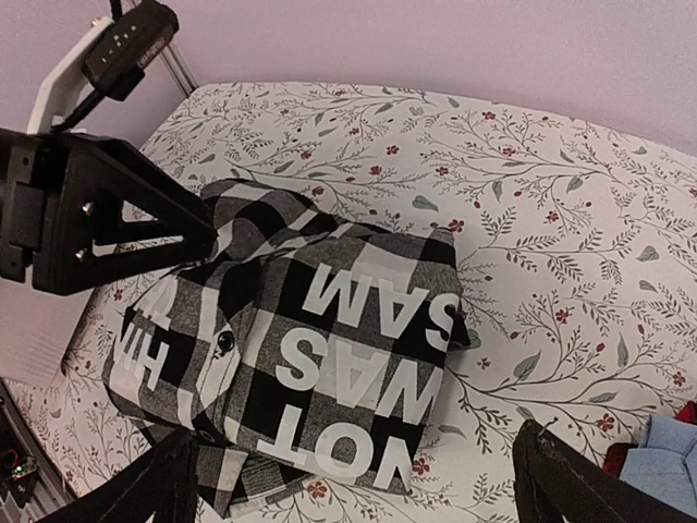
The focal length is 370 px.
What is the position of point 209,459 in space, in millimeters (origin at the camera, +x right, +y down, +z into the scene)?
(-124, 176, 279)

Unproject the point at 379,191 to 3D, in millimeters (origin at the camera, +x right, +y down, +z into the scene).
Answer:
(34, -79, 423)

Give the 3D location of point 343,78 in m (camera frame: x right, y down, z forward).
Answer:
(-0.011, -0.303, 0.575)

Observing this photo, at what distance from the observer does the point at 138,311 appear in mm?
248

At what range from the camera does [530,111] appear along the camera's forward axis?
443 millimetres

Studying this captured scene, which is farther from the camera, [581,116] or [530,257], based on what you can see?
[581,116]

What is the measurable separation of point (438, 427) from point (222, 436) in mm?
171

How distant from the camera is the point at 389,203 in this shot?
0.410 meters

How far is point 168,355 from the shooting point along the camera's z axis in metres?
0.224

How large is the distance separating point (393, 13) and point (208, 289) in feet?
1.447

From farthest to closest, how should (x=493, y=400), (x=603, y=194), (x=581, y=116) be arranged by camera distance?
(x=581, y=116)
(x=603, y=194)
(x=493, y=400)

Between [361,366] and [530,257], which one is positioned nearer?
[361,366]

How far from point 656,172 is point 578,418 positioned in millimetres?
326

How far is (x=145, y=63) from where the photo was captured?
157mm

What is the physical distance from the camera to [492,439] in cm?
26.2

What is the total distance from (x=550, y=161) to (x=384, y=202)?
0.687 ft

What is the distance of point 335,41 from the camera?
0.515 m

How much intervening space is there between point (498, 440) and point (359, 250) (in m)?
0.190

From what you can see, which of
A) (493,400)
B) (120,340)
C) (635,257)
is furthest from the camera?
(635,257)

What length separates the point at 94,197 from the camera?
128 mm

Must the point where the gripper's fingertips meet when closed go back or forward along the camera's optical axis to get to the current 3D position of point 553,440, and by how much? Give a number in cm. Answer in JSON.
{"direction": "back", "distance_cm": 1.8}

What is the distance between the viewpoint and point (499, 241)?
355mm

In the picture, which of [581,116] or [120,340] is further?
[581,116]

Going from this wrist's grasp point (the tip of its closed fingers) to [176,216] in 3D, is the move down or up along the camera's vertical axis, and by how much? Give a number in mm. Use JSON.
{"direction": "up", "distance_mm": 72}

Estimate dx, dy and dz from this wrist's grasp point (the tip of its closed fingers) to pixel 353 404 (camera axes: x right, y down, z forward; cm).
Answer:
(0.0, 3.1, 10.8)

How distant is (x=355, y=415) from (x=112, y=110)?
2.418ft

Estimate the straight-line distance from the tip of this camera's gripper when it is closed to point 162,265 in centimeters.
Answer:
12.1
